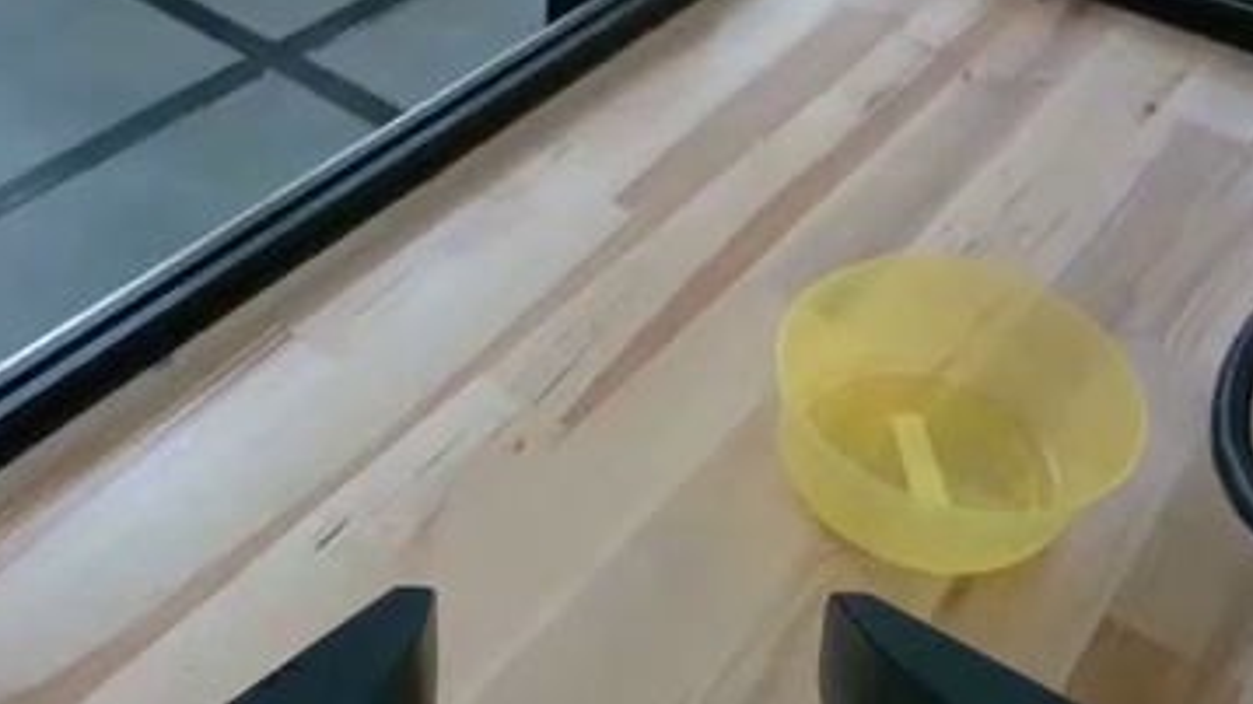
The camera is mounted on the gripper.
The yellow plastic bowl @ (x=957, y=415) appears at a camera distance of 0.411 m.
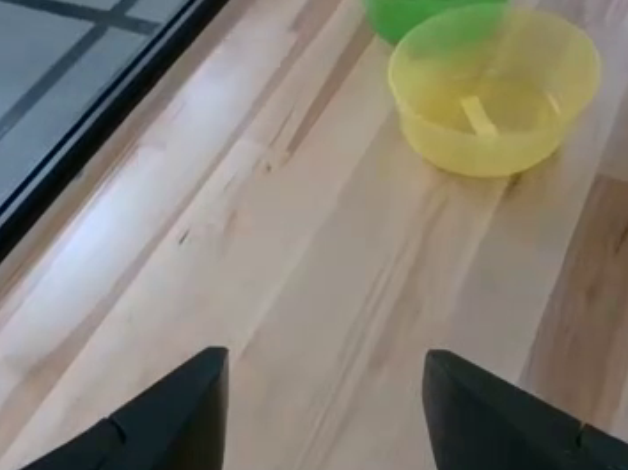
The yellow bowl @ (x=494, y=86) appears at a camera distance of 0.380 m.
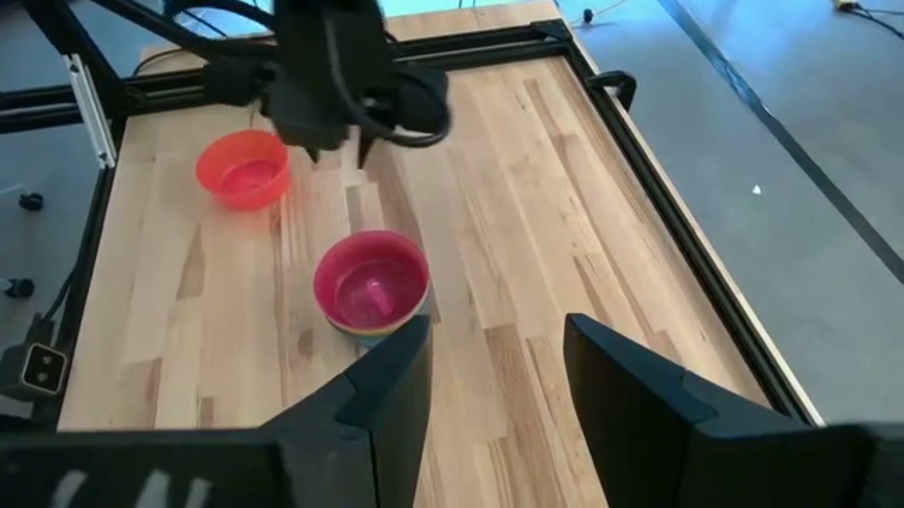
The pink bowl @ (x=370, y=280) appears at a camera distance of 0.520 m.
